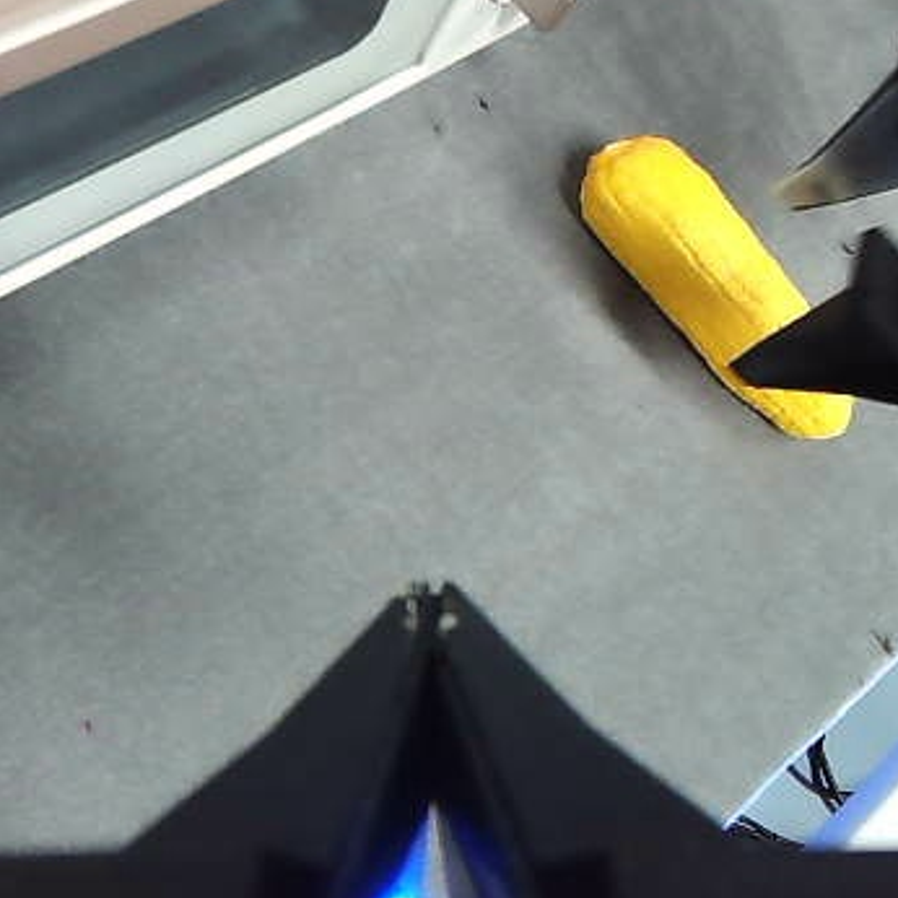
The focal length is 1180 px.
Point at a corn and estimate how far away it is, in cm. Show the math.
Position in the image: (709, 281)
Edge pixels: (601, 146), (845, 432)
Size in pixels = sqrt((845 - 601)^2 + (432 - 146)^2) = 376 px
Real size ≈ 13.9 cm
Depth = focal length * real size / size in pixels = 1180 * 13.9 / 376 = 43.6 cm
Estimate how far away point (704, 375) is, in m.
0.45
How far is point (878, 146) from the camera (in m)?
0.38
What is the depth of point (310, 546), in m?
0.37
